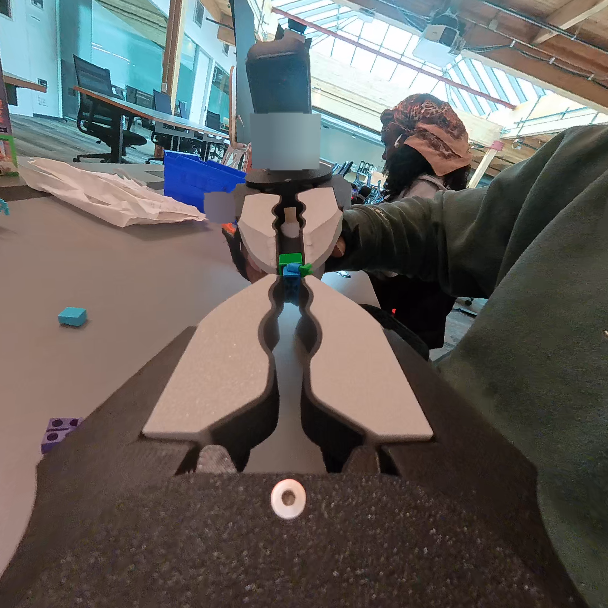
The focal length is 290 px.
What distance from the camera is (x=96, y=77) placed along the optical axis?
2.924m

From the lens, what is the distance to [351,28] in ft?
15.995

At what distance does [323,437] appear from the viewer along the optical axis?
73 millimetres

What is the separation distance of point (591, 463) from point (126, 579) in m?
0.209

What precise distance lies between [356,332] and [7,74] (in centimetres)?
242.9

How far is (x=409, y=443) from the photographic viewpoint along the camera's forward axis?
0.064 meters

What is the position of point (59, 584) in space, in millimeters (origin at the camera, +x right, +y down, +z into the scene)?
(-34, 38, 39)

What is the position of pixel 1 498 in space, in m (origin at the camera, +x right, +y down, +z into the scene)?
(-0.143, 0.091, 0.132)

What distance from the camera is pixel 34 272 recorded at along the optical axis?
0.896 ft

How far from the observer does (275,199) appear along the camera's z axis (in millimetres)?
203

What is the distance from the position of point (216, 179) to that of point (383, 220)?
424mm

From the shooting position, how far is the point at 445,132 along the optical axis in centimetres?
89.1

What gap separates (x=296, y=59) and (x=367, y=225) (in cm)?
18.9

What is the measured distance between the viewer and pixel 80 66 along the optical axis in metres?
2.758

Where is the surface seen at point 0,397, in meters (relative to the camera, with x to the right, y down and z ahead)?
(-0.183, 0.056, 0.168)

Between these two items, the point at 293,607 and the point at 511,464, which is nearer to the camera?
the point at 293,607

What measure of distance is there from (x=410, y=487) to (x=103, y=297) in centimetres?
31.7

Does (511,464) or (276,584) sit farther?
(511,464)

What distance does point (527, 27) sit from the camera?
3.683 meters

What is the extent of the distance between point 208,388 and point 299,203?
15.8 cm
